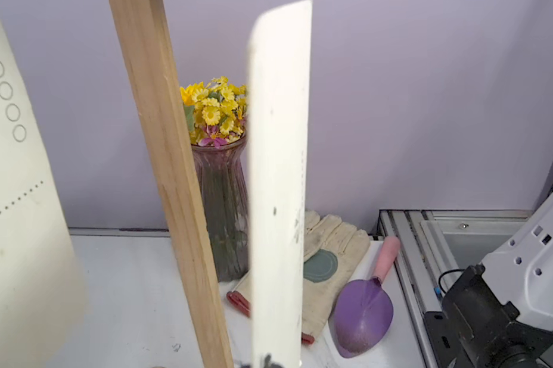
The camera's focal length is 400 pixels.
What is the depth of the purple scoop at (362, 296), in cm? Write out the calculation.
Real size: about 6.5 cm
Endpoints: (340, 294), (389, 299)
Size in the image = sqrt((389 - 340)^2 + (299 - 294)^2) = 49 px
Depth = focal length * real size / size in the image = 400 * 6.5 / 49 = 53.1 cm
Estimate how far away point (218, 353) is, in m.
0.37
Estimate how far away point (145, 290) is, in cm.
58.4
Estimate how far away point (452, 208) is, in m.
0.72
